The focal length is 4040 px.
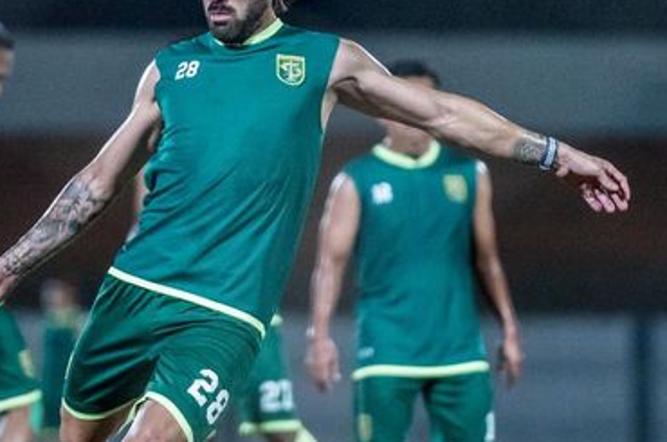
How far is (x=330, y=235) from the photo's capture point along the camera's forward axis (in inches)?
669

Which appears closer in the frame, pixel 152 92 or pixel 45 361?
pixel 152 92

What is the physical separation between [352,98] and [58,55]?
24.0 meters

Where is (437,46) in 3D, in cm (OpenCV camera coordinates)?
(87, -146, 3384)

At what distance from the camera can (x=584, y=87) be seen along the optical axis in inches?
1341

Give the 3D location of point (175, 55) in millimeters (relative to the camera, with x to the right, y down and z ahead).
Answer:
(-439, -462, 11258)

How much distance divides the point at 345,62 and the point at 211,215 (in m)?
0.62

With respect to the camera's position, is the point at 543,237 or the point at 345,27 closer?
the point at 345,27

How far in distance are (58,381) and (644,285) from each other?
9313 mm

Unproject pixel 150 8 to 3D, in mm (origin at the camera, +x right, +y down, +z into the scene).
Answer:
(-1559, -1812, 34435)

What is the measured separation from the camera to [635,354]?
4220 cm

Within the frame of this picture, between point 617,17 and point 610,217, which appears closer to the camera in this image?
point 617,17

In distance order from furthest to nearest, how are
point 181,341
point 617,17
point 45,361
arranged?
point 45,361, point 617,17, point 181,341

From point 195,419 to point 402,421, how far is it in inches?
244

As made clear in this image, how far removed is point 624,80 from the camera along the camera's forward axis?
33959mm

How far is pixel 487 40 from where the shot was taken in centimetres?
3371

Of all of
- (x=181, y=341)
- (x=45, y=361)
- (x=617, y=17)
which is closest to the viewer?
(x=181, y=341)

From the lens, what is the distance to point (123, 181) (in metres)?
11.3

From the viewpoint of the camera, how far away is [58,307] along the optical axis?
39.3 m

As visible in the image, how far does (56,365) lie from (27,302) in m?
6.82

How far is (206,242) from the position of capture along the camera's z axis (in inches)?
426

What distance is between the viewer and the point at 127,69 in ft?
114

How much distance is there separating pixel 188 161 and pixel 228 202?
166 mm
